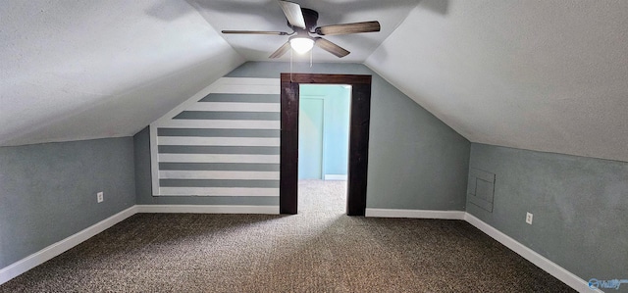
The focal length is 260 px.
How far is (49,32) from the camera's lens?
1211mm

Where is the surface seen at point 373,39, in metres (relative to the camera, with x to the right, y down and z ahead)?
(0.53, -0.96, 2.35)

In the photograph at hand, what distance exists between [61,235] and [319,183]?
152 inches

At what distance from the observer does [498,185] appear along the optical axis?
292 cm

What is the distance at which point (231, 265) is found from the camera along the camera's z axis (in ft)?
7.51

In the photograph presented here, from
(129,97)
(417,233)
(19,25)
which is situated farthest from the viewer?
(417,233)

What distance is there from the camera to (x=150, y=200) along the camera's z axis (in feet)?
11.5

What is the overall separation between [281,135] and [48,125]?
2.14 meters

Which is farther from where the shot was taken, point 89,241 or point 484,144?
point 484,144

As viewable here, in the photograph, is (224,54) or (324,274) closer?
(324,274)

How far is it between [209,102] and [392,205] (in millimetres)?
2759

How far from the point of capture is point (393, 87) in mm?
3350

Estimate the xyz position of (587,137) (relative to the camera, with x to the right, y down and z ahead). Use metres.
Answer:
(1.84, -0.06, 1.76)

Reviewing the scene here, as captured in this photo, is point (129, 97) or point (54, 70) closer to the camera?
point (54, 70)

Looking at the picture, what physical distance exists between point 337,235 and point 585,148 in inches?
87.4

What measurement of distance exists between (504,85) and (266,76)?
2.51 metres

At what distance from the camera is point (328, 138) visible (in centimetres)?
583

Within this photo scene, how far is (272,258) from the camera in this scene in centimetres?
241

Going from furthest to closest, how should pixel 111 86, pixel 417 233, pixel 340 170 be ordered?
pixel 340 170 → pixel 417 233 → pixel 111 86

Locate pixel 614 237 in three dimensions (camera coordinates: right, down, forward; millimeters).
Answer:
(2084, 632, 1815)

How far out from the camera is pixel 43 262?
2256 millimetres

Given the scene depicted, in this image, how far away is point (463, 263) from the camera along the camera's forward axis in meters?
2.40

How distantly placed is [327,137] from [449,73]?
12.5 feet
